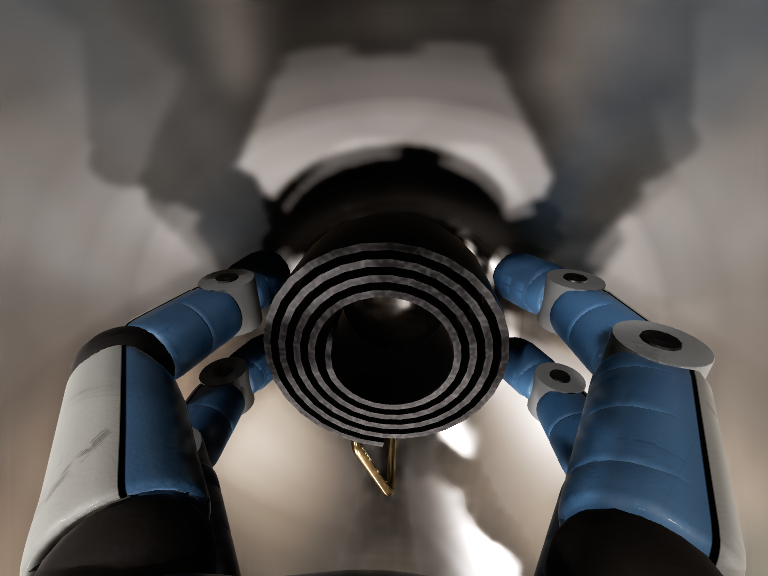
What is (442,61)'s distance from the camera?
7.5 centimetres

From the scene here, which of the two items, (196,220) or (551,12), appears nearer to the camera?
(551,12)

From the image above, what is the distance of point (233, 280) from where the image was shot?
10.1 centimetres

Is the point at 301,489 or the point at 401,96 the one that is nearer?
the point at 401,96

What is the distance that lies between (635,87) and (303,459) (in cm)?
19.0

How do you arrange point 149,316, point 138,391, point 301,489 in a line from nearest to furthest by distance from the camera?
point 138,391 < point 149,316 < point 301,489

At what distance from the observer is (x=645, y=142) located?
0.079m

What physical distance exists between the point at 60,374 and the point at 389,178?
0.408ft

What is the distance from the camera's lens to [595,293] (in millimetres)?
92

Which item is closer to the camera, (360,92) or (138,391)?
(138,391)

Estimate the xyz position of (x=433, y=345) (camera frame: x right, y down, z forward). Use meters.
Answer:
(0.021, 0.025, 0.145)

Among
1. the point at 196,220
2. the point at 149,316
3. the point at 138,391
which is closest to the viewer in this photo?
the point at 138,391

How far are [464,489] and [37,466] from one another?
0.170 m

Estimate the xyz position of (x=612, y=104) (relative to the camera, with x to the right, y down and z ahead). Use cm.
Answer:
(5.0, -4.0, 7.4)

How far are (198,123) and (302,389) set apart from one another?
0.092 metres

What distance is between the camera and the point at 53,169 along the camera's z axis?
0.243 ft

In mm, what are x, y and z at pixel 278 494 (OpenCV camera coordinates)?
(-52, 101, 165)

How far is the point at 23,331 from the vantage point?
0.309 feet

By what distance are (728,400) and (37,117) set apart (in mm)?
190

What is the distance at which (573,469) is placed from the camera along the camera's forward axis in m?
0.052

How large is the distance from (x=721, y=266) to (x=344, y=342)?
121mm

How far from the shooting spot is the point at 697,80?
0.061 meters

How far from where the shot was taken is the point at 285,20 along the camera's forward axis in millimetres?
63
